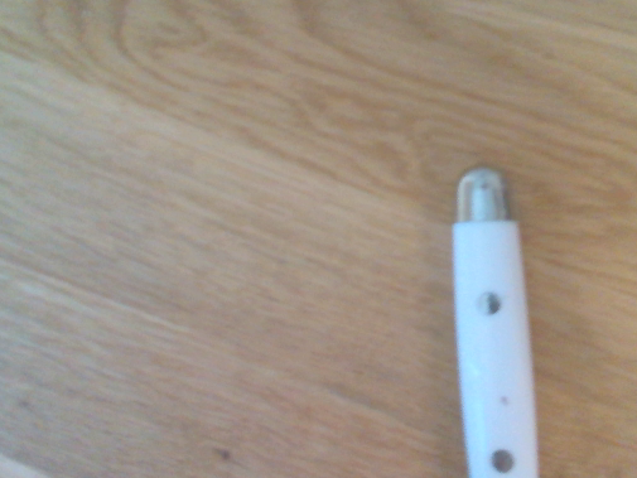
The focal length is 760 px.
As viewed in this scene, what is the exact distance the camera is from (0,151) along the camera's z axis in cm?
20.3

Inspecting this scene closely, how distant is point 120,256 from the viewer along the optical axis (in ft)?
0.647

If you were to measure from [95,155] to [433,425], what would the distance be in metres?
0.109

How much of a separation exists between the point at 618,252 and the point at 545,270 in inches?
0.67

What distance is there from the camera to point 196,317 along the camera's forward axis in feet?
0.636

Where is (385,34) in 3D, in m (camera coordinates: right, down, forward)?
(0.016, -0.050, 0.188)

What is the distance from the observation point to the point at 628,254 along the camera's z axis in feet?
0.580

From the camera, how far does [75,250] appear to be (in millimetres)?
199

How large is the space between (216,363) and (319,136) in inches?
2.45

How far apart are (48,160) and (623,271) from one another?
145mm

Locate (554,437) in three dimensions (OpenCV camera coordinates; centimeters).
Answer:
(5.5, 4.6, 17.9)

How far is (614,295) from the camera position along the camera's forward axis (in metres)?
0.177

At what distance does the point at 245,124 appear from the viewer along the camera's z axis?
0.193 m

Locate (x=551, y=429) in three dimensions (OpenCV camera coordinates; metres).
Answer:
(0.055, 0.045, 0.179)

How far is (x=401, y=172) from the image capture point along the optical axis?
0.186 m

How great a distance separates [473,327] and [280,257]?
51 millimetres

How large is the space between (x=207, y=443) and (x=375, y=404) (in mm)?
43

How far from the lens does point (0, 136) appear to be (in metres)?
0.203
